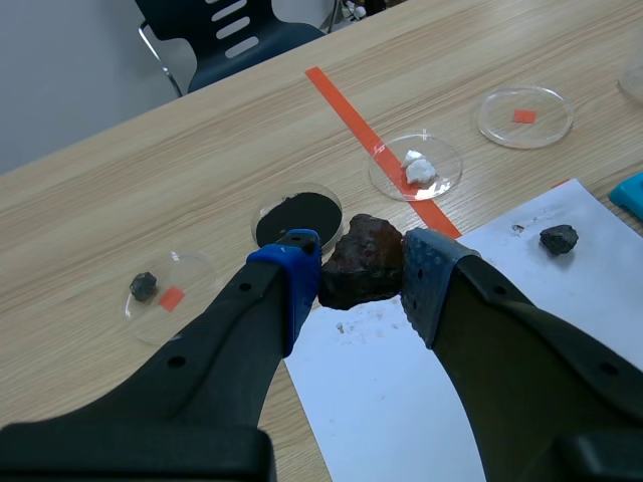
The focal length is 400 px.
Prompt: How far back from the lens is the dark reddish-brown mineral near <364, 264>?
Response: 5.3 in

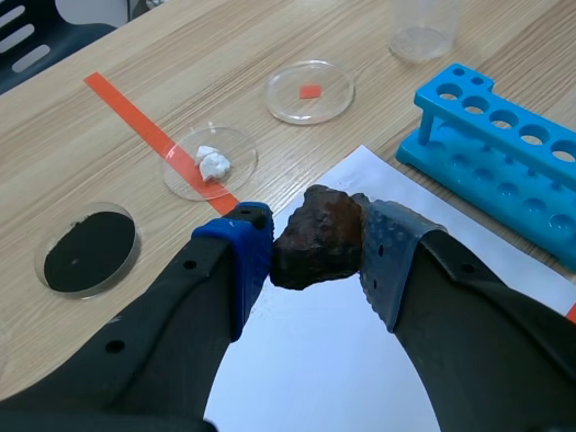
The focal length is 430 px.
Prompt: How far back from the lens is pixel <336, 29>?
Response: 19.9 in

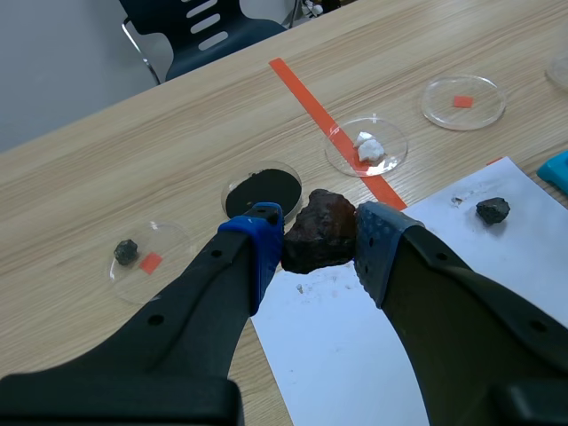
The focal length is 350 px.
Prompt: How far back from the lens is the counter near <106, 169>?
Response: 18.0 in

